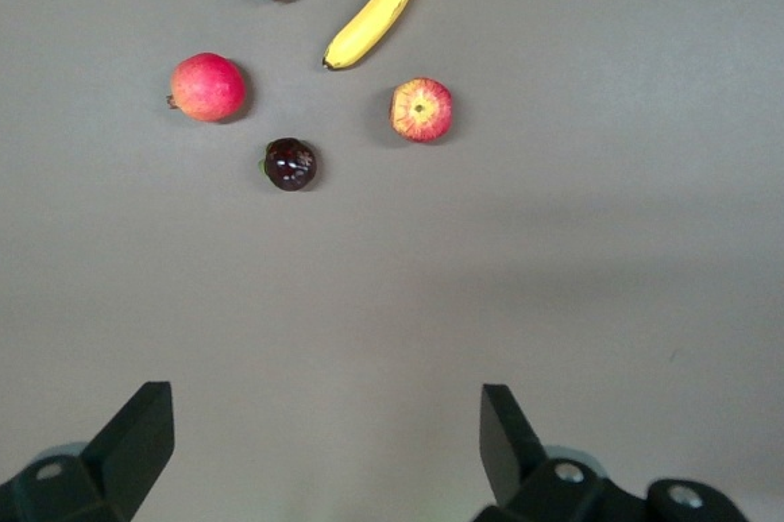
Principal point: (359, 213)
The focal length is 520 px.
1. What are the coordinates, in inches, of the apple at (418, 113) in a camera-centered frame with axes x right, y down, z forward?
2.5, -4.2, 21.9
